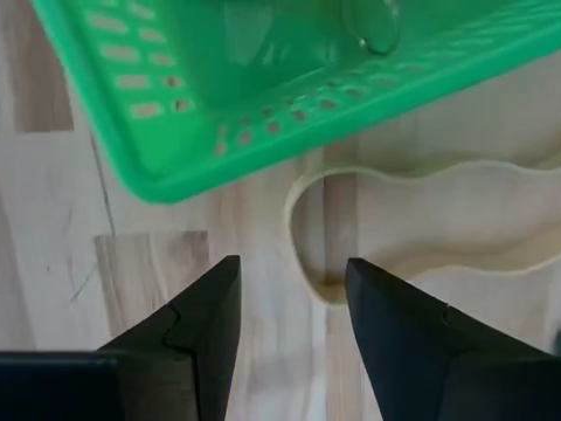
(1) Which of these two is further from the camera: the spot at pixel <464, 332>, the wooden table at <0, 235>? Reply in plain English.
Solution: Given the spot at pixel <464, 332> and the wooden table at <0, 235>, the farther one from the lens is the wooden table at <0, 235>.
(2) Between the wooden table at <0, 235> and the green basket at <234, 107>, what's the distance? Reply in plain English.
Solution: Taking depth into account, the wooden table at <0, 235> and the green basket at <234, 107> are 4.0 inches apart.
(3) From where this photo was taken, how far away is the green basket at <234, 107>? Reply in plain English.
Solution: The distance between the lens and the green basket at <234, 107> is 5.0 inches.
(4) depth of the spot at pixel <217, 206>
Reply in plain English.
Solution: The camera is separated from the spot at pixel <217, 206> by 5.5 inches.
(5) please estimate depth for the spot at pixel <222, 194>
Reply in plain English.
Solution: From the look of it, the spot at pixel <222, 194> is 5.4 inches from the camera.
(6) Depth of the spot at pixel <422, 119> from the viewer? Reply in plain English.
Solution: From the look of it, the spot at pixel <422, 119> is 5.3 inches from the camera.
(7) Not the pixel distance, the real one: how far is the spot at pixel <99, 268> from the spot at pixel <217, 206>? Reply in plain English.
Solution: As the crow flies, the spot at pixel <99, 268> to the spot at pixel <217, 206> is 2.1 inches.
